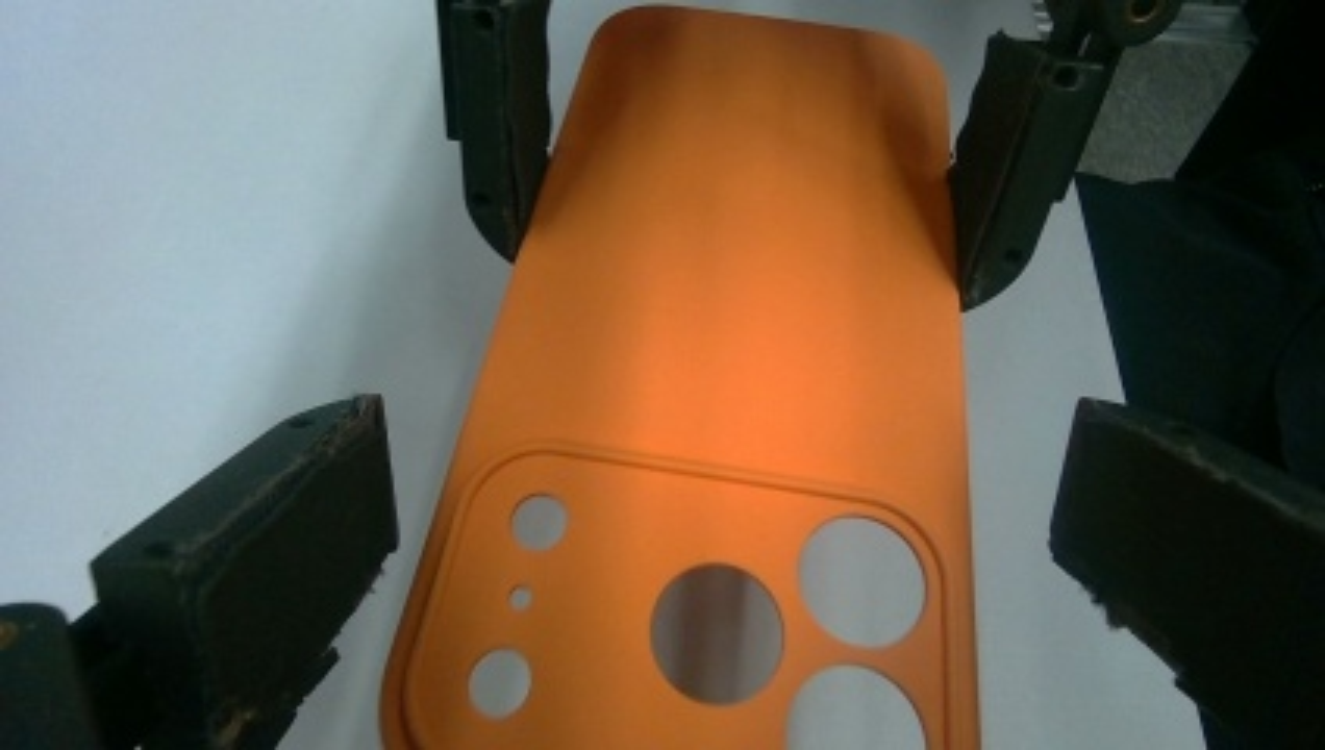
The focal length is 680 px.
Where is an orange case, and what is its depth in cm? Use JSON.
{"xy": [720, 392], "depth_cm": 8.9}
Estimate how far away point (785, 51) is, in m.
0.13
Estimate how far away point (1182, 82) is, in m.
1.38
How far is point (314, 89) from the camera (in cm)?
22.7
